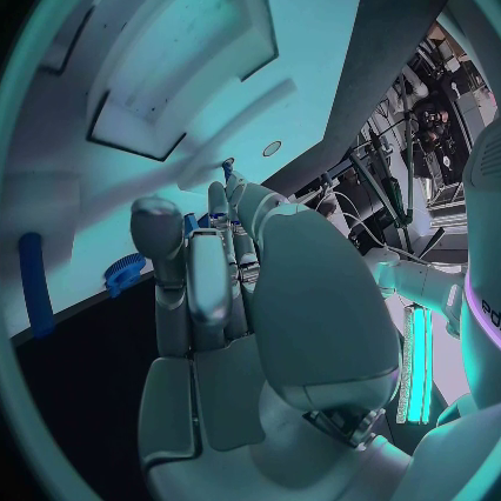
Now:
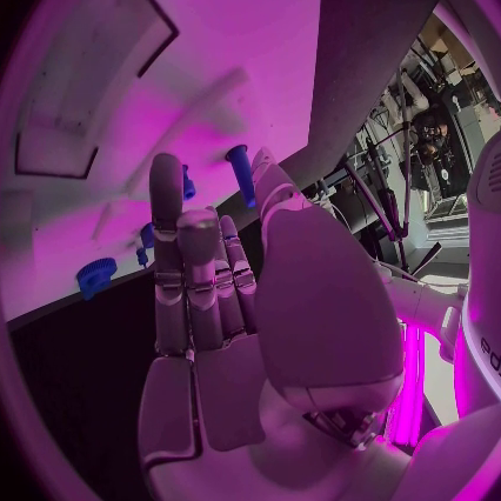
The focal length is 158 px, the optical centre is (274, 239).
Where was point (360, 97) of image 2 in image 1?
[368, 96]
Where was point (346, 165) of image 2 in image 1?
[351, 156]
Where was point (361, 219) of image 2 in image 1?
[367, 207]
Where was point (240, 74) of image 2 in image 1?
[289, 84]
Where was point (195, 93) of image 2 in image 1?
[257, 97]
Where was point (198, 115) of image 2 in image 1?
[254, 116]
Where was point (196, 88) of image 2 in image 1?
[259, 94]
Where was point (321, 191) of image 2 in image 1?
[325, 183]
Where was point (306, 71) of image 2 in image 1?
[332, 81]
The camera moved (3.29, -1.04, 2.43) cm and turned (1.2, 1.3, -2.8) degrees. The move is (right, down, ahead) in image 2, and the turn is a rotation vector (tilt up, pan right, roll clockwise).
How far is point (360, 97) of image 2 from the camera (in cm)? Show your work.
Same point in image 1: (368, 96)
Lens distortion: too large to triangulate
Depth by eye ~ 15.9 cm
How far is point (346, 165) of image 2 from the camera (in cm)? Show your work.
Same point in image 1: (351, 156)
Lens distortion: too large to triangulate
Depth by eye ~ 53.1 cm
